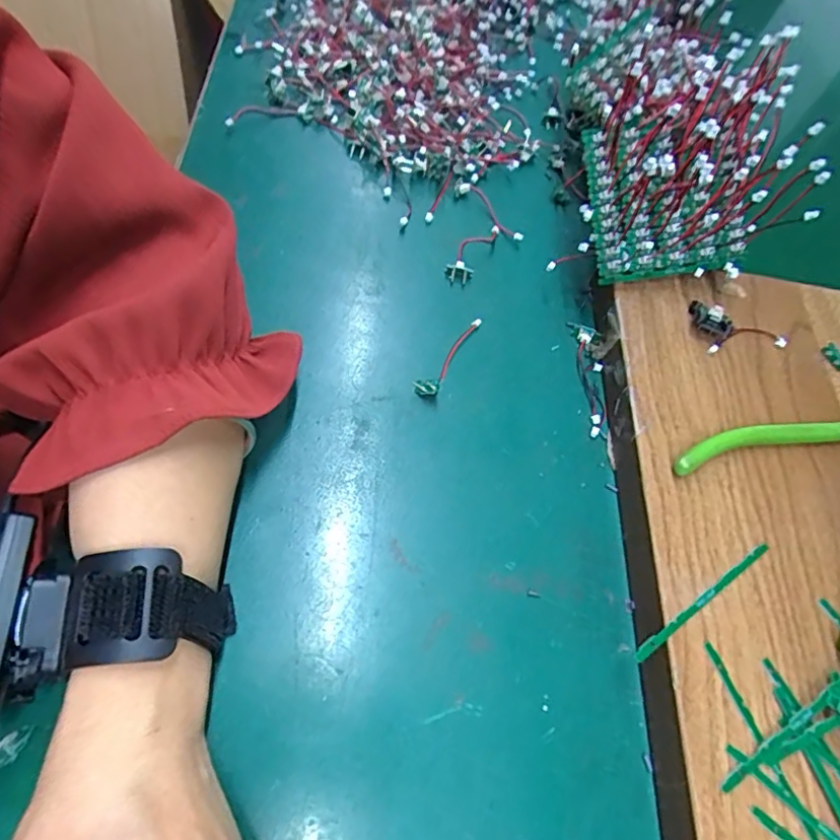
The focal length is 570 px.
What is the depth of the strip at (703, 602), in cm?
24.6
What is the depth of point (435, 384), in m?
0.31
